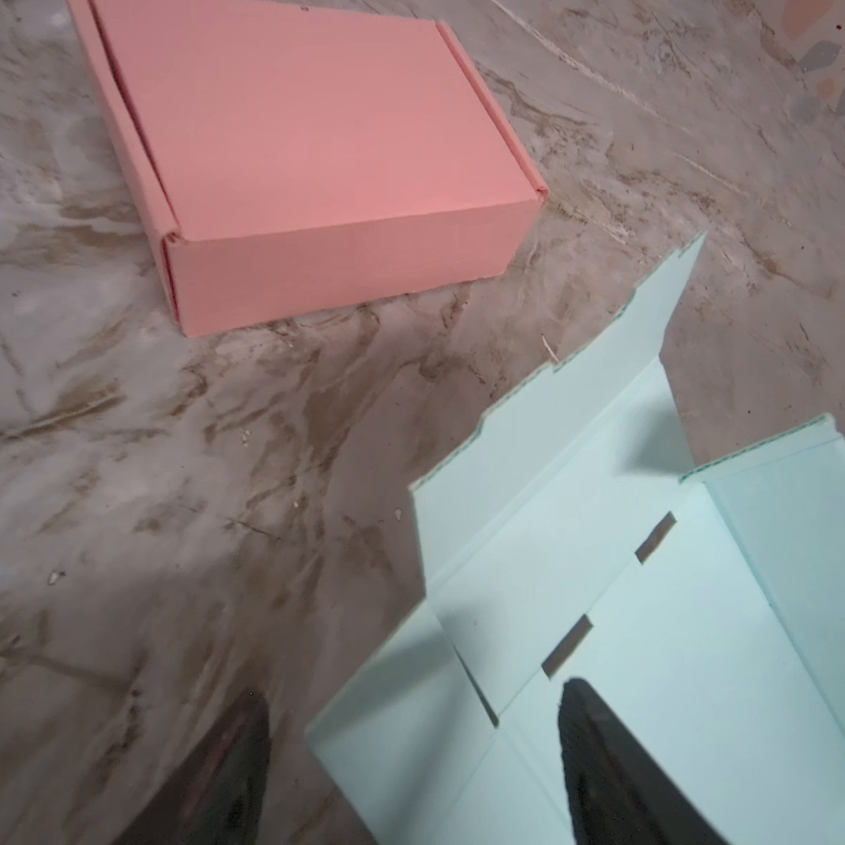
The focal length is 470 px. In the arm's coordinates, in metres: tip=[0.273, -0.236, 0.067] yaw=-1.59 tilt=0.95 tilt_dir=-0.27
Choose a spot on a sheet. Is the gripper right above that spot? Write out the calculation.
Sheet: at (660, 659)
Spot straight below the gripper: (394, 717)
Error right in the picture ~ 0.092 m
Error up in the picture ~ 0.011 m
Picture right, in the arm's axes = (cos(yaw), sin(yaw)) = (cos(-1.59), sin(-1.59)) = (-0.019, -1.000)
Picture up, in the arm's axes = (-sin(yaw), cos(yaw)) = (1.000, -0.019)
Move = error right * picture right + error up * picture up = 0.092 * (-0.019, -1.000) + 0.011 * (1.000, -0.019) = (0.009, -0.092) m
Target = tip + move = (0.273, -0.236) + (0.009, -0.092) = (0.282, -0.328) m
Length of the move = sqrt(0.009**2 + (-0.092)**2) = 0.092 m
Lined up (within 0.02 m)? 0.092 >= 0.02, so no
